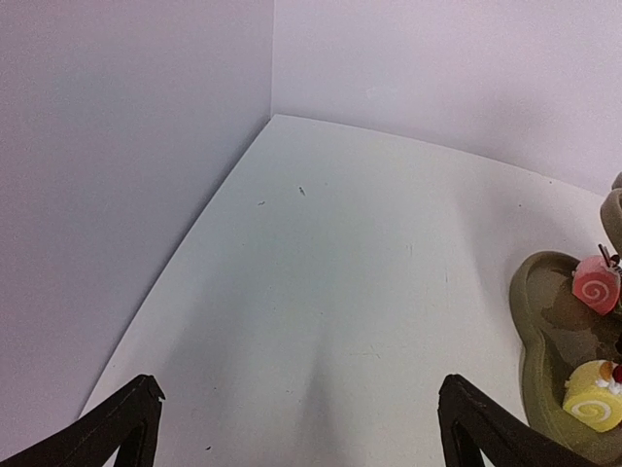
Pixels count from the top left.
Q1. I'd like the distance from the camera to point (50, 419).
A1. Estimated at 14.7 cm.

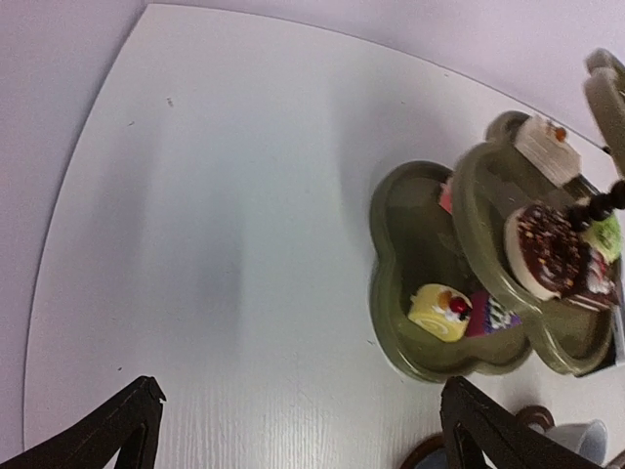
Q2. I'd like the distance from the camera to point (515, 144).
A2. Estimated at 25.8 cm.

